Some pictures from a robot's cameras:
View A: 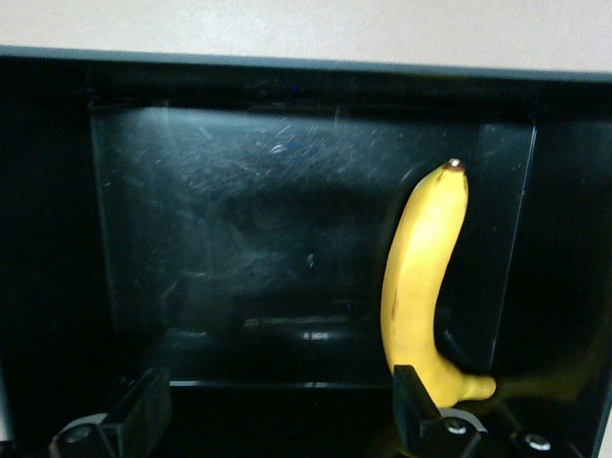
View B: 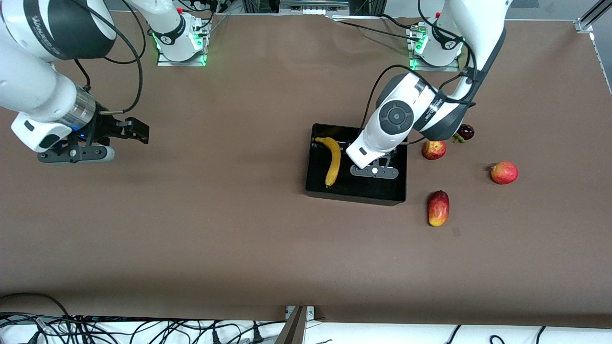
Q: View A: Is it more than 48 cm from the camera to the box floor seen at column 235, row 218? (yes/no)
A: No
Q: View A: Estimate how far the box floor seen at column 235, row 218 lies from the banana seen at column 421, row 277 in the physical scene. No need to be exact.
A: 13 cm
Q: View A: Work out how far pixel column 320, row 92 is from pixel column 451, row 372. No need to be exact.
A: 22 cm
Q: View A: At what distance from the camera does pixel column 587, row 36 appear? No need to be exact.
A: 25 cm
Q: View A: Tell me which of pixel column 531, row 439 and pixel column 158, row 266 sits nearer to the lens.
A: Pixel column 531, row 439
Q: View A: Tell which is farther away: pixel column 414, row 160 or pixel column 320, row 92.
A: Pixel column 414, row 160
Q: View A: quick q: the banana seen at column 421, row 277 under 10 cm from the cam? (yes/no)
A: No
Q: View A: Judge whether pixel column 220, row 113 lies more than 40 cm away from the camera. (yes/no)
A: No
